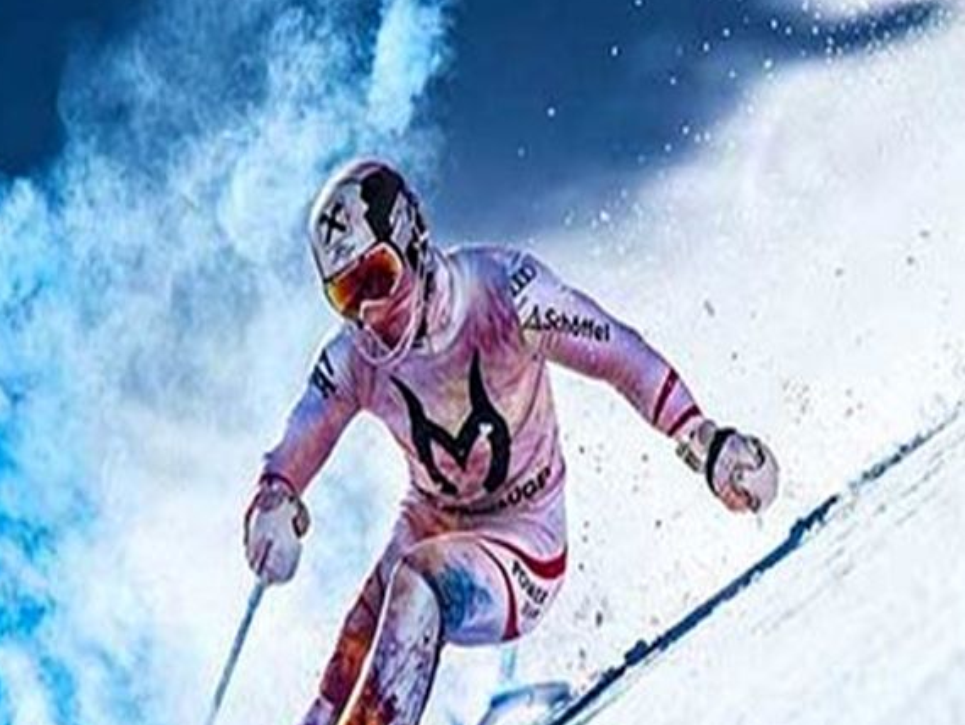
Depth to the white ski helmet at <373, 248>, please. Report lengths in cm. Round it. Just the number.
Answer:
250
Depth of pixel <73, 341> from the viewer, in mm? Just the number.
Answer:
2924
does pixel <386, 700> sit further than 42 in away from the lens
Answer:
yes
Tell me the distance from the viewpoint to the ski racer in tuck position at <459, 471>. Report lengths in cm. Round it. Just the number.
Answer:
276
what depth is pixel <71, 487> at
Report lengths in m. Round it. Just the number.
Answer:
2.84
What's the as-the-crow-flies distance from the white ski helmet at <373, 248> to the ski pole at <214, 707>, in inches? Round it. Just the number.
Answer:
31
